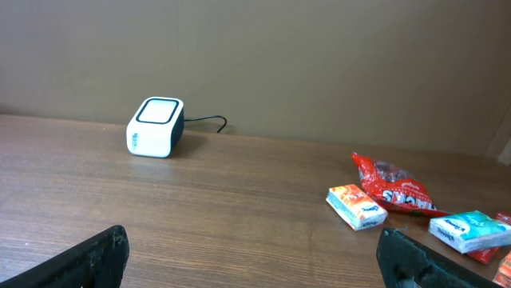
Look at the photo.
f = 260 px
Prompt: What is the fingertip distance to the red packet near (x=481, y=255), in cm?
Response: Distance is 39.2 cm.

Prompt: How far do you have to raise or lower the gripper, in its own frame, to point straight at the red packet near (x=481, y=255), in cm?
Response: It's 19.7 cm down in the gripper's frame.

